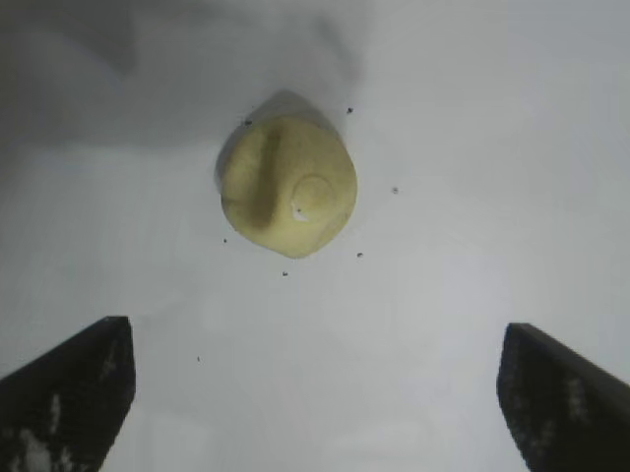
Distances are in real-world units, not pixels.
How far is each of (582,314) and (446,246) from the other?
2.91 inches

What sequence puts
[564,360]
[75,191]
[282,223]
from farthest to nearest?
[75,191] → [282,223] → [564,360]

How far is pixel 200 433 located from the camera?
0.253 meters

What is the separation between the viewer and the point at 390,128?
226 mm

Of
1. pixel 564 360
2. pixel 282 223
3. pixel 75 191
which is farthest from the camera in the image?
pixel 75 191

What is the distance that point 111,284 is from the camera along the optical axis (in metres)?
0.239

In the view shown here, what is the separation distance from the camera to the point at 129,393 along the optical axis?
119mm

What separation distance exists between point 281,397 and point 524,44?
19.8 centimetres

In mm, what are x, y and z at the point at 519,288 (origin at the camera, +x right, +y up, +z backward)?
(95, -30, -241)

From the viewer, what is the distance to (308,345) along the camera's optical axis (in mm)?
245

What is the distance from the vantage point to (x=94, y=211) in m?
0.232

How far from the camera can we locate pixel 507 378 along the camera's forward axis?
0.119 m

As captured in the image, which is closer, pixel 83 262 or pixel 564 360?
pixel 564 360

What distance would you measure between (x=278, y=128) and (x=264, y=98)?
0.87 inches

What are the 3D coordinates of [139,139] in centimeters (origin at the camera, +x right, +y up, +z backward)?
(-8.0, 3.8, -22.6)

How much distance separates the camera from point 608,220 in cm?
23.5

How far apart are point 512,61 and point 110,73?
0.175 m

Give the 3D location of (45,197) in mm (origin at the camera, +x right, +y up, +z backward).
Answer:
(-123, 13, -231)

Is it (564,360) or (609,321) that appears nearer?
(564,360)

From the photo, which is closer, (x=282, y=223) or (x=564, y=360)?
(x=564, y=360)

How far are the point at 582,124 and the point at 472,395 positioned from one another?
0.452ft

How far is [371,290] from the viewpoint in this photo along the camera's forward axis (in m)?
0.240
